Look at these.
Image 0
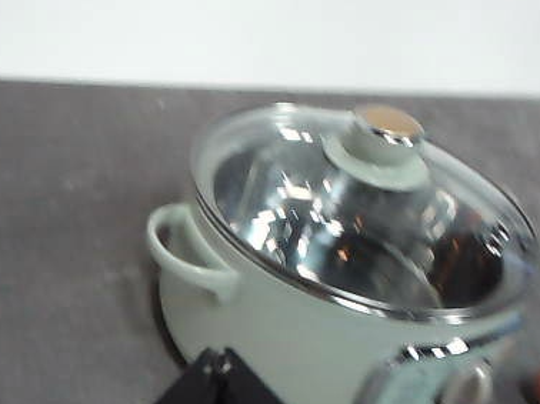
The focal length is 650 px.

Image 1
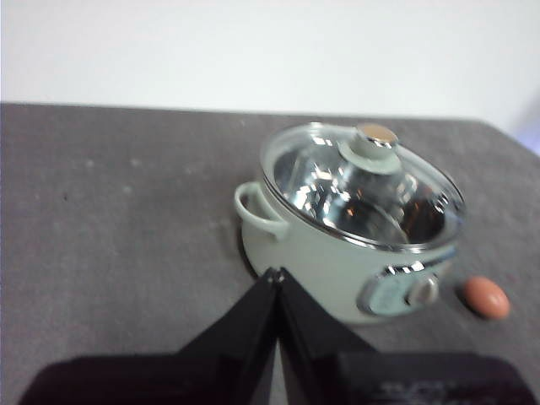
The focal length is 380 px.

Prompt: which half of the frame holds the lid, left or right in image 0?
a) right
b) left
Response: a

